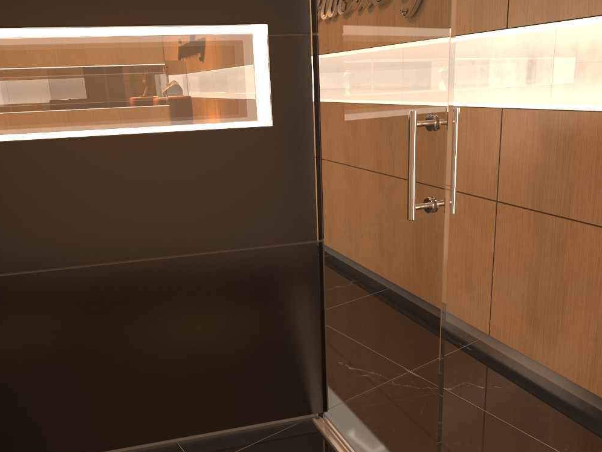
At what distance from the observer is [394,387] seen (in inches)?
76.9

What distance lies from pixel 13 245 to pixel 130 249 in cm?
44

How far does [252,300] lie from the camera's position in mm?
2403

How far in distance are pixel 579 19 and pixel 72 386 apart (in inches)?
109

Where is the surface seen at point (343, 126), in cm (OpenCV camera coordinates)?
(16, -38, 203)

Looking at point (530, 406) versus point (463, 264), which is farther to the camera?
point (463, 264)

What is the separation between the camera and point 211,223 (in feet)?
7.47

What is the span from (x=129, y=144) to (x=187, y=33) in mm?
488

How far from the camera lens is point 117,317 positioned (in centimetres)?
228

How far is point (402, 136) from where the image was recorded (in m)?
1.69

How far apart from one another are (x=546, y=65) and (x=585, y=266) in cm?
99

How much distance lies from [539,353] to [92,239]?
2.34 m

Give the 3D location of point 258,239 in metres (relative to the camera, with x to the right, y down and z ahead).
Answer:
(-0.19, 0.06, 2.34)

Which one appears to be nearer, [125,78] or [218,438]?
[125,78]

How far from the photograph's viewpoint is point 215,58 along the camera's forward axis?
212 cm

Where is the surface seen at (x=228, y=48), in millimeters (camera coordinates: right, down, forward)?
(-286, -703, 2125)

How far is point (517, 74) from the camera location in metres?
2.78

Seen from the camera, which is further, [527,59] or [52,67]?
[527,59]

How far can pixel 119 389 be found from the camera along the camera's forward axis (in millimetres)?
2357

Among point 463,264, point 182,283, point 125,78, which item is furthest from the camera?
point 463,264

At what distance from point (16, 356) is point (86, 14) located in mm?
1392

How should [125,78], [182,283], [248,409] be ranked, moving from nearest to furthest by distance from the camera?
1. [125,78]
2. [182,283]
3. [248,409]

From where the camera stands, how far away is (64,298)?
2.21m
